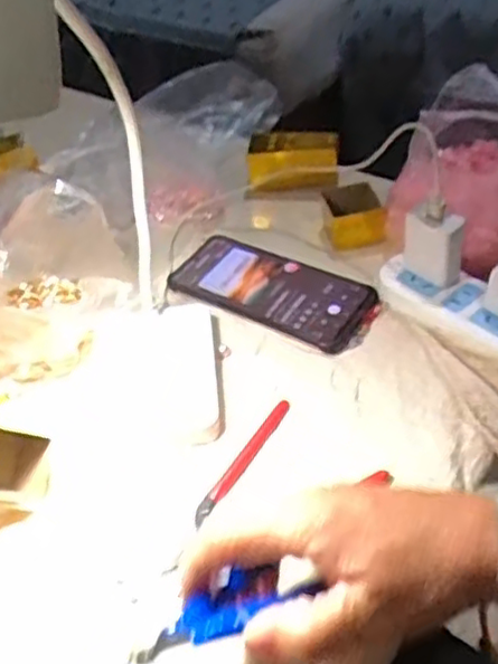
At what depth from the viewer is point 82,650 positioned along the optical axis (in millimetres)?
418

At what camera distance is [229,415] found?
0.517 m

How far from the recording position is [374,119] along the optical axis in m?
1.343

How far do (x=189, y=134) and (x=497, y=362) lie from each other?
1.308ft

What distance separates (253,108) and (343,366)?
0.356 m

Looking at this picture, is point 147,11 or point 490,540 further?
point 147,11

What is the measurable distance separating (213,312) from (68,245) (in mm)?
128

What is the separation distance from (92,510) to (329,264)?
28.0 centimetres

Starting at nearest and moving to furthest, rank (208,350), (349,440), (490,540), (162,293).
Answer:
(490,540) < (349,440) < (208,350) < (162,293)

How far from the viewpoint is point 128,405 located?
523 millimetres

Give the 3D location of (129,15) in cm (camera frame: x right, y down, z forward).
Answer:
(-20.4, -54.2, 123.0)

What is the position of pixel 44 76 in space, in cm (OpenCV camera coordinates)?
(-8.5, -10.6, 29.7)

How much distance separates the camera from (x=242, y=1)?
126.0 centimetres

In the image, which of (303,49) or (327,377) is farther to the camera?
(303,49)

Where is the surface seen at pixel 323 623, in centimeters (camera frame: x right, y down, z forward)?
(3.1, 12.2, 31.7)

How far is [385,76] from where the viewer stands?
4.196ft

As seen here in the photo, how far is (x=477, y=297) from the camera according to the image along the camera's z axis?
55.2 centimetres

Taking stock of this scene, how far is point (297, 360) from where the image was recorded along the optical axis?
0.549m

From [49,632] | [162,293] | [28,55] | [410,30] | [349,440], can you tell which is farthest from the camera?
[410,30]

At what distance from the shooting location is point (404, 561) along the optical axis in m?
0.328

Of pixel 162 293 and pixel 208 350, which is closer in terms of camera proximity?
pixel 208 350

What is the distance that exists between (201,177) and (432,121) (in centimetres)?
22.6

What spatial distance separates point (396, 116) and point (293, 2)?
0.268 m
